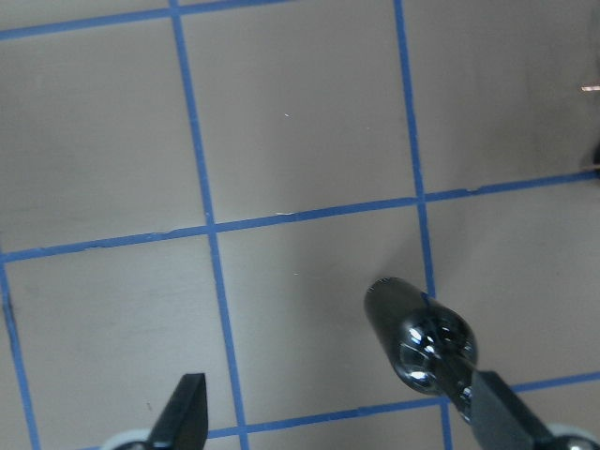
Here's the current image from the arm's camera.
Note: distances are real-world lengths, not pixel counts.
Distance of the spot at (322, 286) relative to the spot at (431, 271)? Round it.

0.13 m

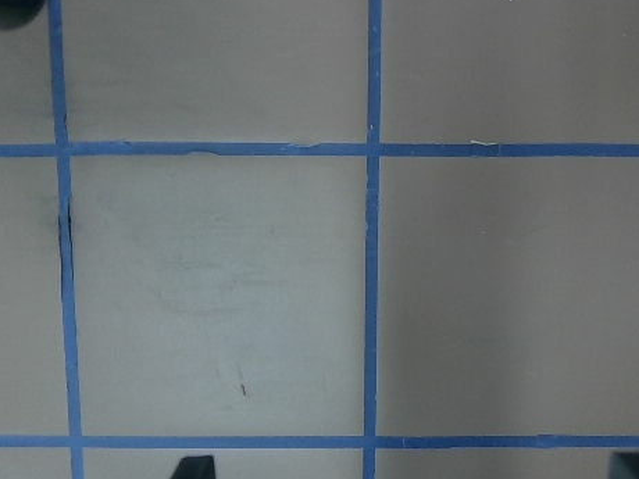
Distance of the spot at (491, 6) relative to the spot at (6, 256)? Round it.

0.42 m

